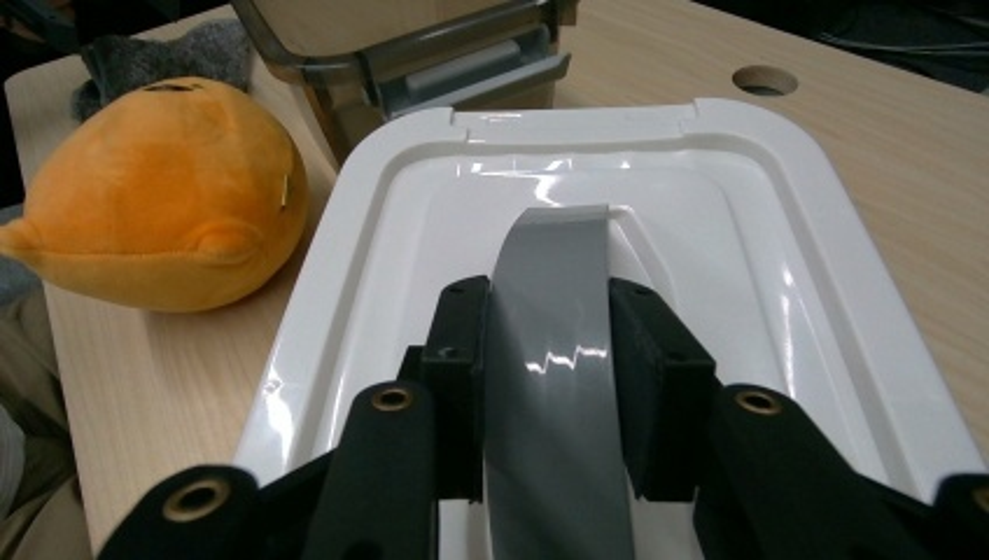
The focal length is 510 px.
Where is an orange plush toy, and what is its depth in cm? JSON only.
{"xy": [159, 227], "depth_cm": 22.9}
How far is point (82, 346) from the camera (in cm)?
29.2
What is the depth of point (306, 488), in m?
0.07
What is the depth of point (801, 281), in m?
0.15
